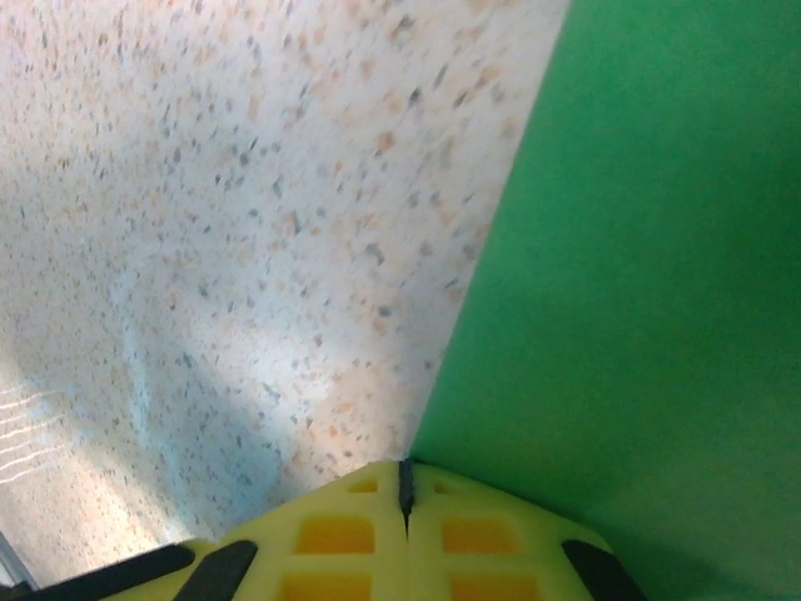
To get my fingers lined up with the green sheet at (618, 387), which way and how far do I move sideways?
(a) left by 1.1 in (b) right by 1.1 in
b
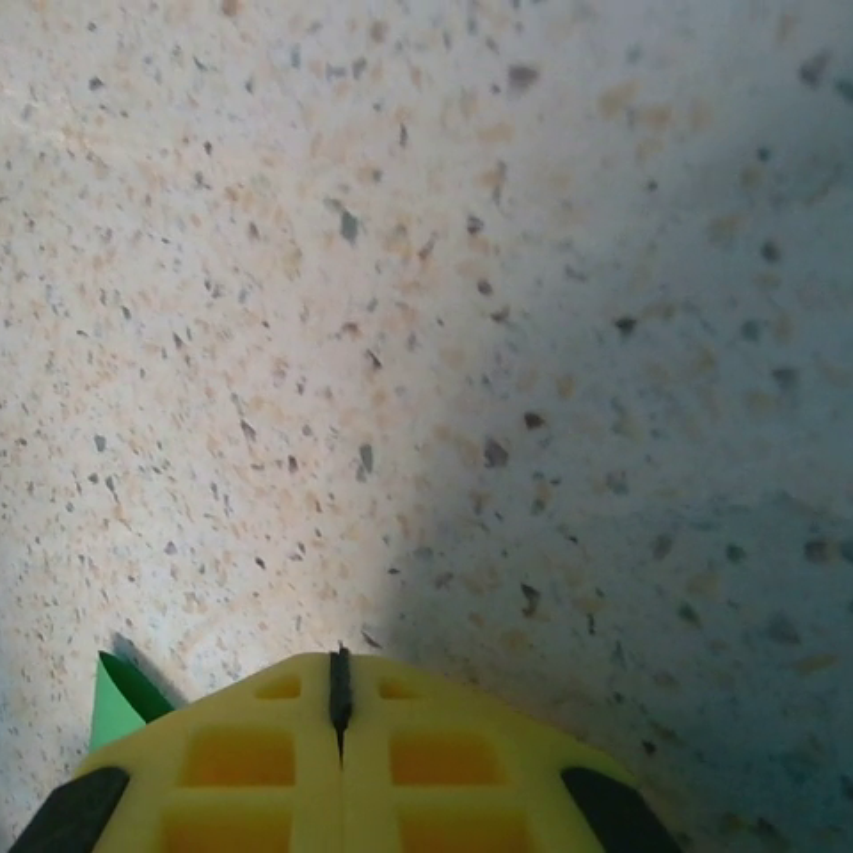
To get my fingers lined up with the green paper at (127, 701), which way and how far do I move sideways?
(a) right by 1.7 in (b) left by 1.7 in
b
